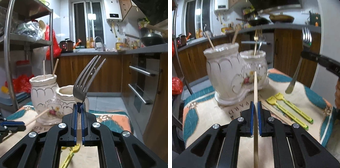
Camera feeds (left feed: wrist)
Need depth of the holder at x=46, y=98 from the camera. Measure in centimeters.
23.6
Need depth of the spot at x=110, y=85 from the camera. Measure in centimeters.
162.3
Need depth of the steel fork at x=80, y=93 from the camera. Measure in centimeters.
11.9
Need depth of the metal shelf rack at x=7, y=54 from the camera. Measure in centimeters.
37.8
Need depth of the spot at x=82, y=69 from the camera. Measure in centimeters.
162.7
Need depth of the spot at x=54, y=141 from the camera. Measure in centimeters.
5.9
